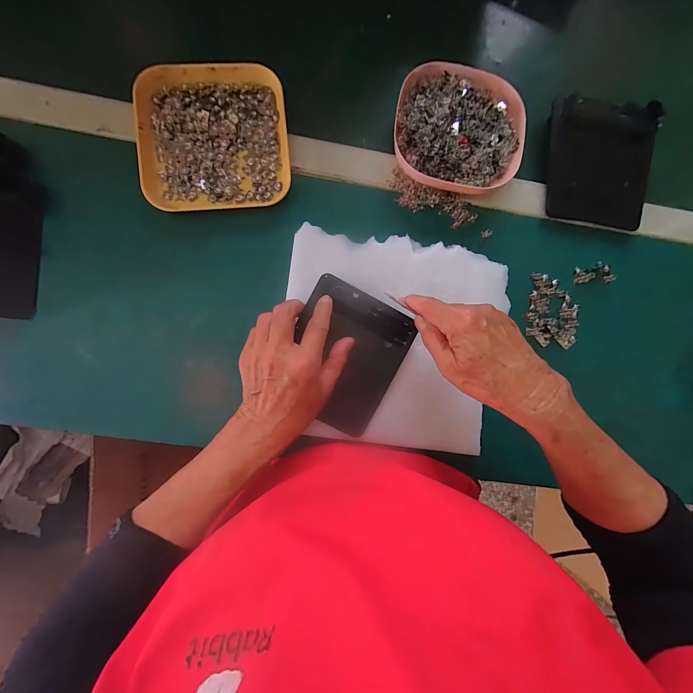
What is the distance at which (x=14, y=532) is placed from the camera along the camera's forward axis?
738 mm

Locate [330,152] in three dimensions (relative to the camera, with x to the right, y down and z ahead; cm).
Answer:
(-1.7, -20.9, 33.6)

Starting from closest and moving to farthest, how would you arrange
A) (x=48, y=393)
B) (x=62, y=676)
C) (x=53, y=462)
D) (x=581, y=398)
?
(x=62, y=676) < (x=48, y=393) < (x=581, y=398) < (x=53, y=462)

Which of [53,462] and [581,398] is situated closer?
[581,398]

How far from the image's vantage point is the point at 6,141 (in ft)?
0.950

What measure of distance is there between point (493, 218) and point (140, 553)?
46.2 centimetres

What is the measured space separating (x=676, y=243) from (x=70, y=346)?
675 mm

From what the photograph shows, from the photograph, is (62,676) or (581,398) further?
(581,398)

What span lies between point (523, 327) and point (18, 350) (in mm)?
524

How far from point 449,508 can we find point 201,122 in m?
0.431

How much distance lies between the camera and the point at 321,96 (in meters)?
0.356

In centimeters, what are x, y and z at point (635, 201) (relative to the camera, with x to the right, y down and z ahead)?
(32.5, -16.3, 34.9)

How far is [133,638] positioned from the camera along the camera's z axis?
188mm

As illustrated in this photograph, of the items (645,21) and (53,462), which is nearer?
(645,21)

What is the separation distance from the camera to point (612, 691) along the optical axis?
159mm

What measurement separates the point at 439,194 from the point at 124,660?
17.37 inches

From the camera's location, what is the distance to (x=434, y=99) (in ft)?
1.053

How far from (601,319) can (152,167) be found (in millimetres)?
515

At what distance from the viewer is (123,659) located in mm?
177

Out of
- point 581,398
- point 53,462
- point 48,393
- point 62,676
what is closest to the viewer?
point 62,676

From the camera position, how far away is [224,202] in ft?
1.060

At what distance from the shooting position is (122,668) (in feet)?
0.569

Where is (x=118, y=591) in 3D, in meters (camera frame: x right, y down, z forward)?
(-0.171, 0.184, 0.233)
